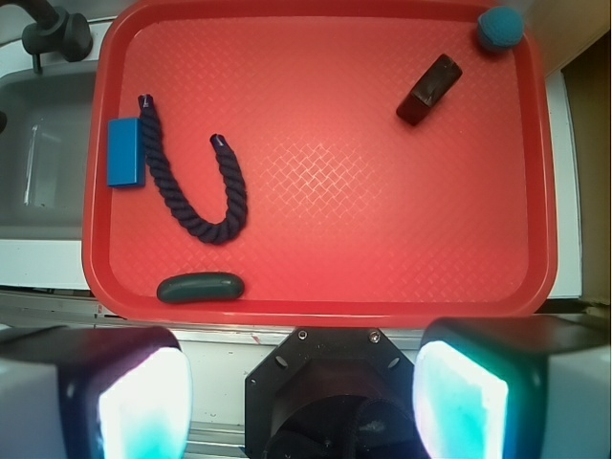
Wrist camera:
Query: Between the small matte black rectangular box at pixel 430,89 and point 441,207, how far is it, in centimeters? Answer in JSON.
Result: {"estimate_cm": 9.8}
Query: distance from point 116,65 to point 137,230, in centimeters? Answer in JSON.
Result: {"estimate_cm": 16.7}
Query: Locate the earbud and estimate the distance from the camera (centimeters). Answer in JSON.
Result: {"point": null, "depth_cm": null}
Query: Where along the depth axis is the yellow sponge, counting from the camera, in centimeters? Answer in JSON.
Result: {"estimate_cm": null}
